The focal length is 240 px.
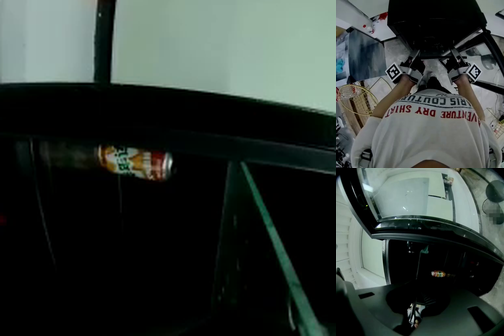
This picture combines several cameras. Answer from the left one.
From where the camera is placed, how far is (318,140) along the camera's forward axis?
0.368 feet

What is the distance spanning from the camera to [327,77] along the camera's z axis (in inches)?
20.72

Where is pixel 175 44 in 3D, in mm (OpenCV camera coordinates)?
(10, -321, 617)

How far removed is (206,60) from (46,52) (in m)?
0.44

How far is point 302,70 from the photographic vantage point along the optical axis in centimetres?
54.1

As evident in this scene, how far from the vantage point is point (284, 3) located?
500 mm

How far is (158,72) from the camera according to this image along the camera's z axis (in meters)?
0.66

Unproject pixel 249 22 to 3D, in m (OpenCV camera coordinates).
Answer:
(0.181, -0.370, 0.543)

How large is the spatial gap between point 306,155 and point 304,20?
586 millimetres

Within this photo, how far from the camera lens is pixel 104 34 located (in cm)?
74.0

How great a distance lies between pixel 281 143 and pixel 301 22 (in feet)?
1.91

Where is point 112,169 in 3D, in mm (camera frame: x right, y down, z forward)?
(-83, 2, 376)

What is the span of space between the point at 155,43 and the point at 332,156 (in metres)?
0.62

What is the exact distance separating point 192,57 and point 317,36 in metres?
0.33

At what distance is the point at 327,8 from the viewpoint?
47.0 centimetres

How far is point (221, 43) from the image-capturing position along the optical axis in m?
0.58

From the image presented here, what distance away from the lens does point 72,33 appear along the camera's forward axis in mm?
693
